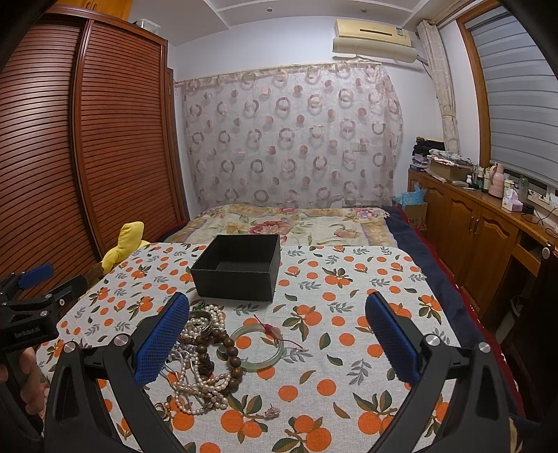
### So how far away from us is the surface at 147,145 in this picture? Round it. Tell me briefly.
Approximately 1.0 meters.

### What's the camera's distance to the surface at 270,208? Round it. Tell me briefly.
Estimated at 1.6 meters.

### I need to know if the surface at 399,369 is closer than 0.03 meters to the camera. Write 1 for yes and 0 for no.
0

